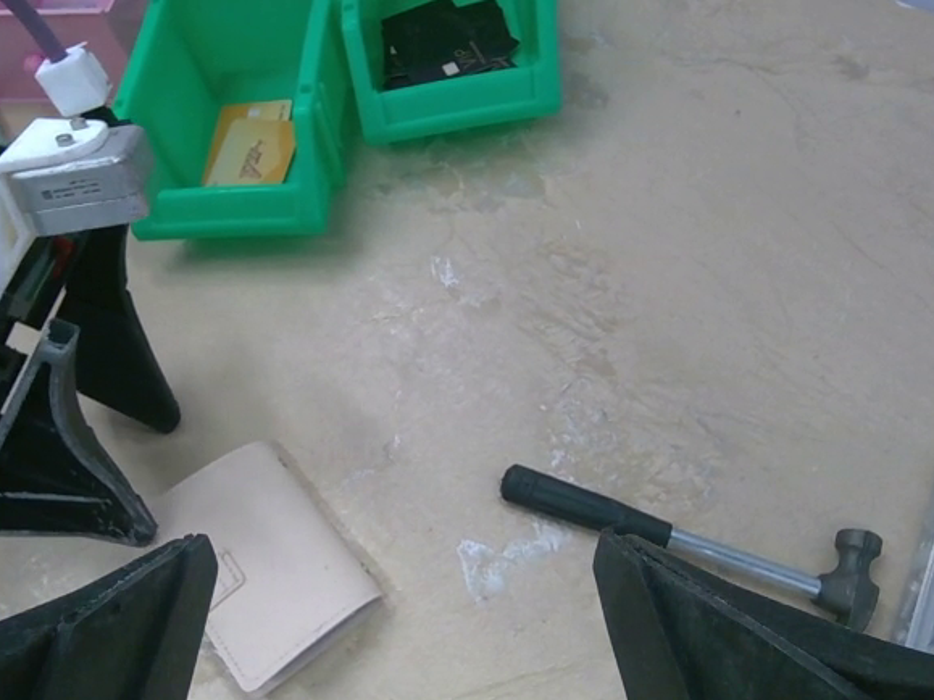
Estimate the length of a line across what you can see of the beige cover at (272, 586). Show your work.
Actual size ~ 10.6 cm
Opposite edges: (191, 476), (320, 652)
Size in the image = sqrt((320 - 191)**2 + (652 - 476)**2) = 218 px
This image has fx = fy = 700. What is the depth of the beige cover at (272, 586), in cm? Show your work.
Distance = focal length * actual size / size in the image = 700 * 10.6 / 218 = 34.0 cm
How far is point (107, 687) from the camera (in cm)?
9.5
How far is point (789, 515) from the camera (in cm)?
32.7
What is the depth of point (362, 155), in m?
0.47
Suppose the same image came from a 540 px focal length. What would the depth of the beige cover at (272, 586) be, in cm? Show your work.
Distance = focal length * actual size / size in the image = 540 * 10.6 / 218 = 26.3 cm
